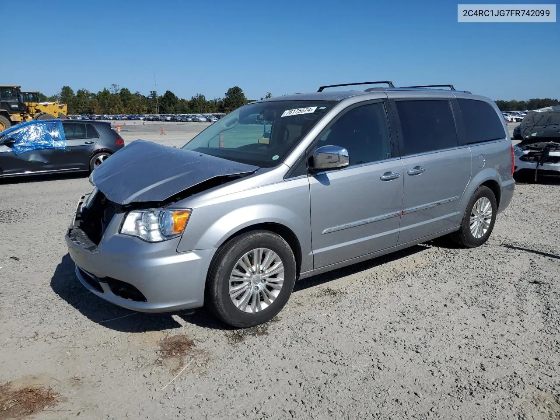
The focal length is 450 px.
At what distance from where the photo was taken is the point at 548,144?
1004cm

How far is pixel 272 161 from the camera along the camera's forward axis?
3.72m

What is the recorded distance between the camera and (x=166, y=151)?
13.3 ft

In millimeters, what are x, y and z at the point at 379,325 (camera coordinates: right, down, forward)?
(814, 942, 3631)

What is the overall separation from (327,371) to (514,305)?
2.04m

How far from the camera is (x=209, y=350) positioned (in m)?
3.26

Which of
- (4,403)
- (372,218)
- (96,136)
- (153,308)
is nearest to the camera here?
(4,403)

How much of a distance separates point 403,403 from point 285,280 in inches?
52.4

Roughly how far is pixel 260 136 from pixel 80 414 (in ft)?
9.03

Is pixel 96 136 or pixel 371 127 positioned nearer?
pixel 371 127

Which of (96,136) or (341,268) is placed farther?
(96,136)

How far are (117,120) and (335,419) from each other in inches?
3191

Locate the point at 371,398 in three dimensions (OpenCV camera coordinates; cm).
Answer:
(56, 115, 273)

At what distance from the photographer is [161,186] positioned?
3.28 m

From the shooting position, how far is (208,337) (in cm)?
344

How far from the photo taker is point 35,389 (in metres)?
2.80

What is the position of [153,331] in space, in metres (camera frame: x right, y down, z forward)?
(-1.00, 0.97, 3.54)

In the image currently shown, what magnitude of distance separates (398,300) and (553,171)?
25.8ft

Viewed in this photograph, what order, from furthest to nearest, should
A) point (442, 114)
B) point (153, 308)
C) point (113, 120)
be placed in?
point (113, 120) → point (442, 114) → point (153, 308)

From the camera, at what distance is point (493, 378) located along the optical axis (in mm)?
2922

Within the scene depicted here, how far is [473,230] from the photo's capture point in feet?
17.8

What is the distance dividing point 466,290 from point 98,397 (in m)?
3.33

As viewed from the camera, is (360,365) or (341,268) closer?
(360,365)
